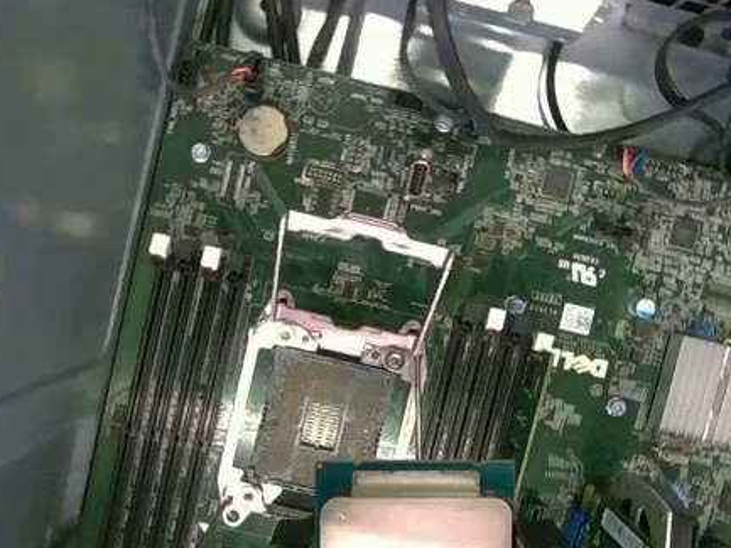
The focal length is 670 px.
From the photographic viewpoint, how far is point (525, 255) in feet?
0.92

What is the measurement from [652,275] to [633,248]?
0.046 feet

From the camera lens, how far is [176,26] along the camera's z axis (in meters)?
0.27

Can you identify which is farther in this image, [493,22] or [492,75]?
[492,75]

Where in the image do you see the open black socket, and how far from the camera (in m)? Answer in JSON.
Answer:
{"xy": [326, 424], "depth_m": 0.281}

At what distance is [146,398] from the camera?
28.3 cm

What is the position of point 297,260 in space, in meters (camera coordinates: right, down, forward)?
(-0.028, -0.006, 0.281)

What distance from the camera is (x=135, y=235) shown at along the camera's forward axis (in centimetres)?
27.6

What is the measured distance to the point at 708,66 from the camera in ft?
0.96

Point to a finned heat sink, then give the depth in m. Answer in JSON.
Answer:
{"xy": [709, 388], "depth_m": 0.273}

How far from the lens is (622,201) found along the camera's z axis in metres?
0.28

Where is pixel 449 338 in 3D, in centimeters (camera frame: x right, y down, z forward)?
(3.6, 2.7, 28.0)

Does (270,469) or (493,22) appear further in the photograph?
(270,469)

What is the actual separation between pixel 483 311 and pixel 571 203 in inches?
2.46

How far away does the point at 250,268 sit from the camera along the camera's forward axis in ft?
0.92

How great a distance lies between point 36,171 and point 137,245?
0.326ft

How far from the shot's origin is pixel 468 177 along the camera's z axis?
0.28 meters

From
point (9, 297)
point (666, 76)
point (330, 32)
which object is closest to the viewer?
point (9, 297)

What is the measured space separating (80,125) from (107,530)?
17.6cm
